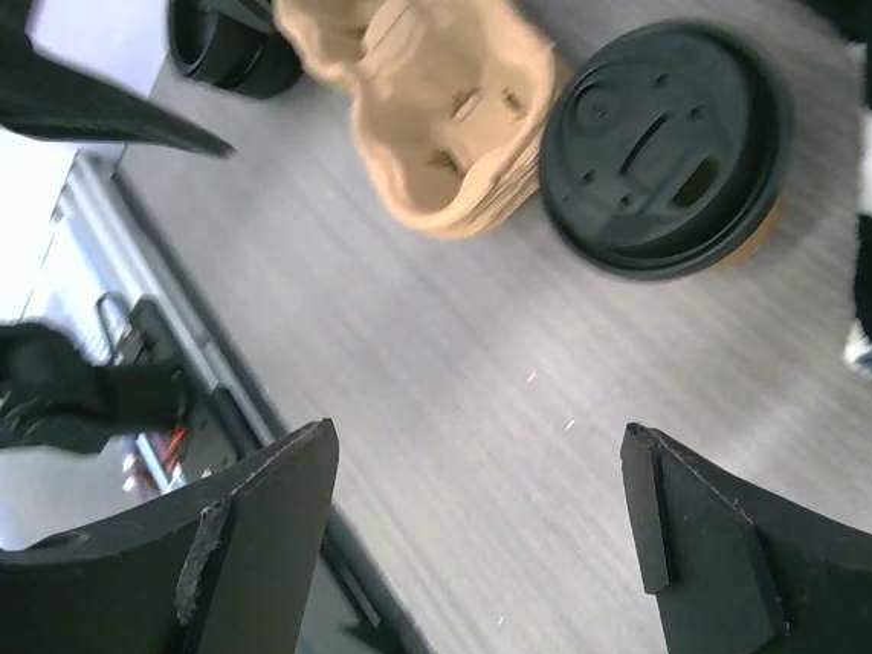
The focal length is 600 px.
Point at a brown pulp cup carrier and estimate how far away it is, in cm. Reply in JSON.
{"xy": [452, 83], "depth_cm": 31.6}
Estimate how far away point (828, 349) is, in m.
0.258
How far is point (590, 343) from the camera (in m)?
0.318
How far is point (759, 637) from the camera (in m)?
0.079
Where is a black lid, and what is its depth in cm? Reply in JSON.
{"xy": [666, 136], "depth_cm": 19.4}
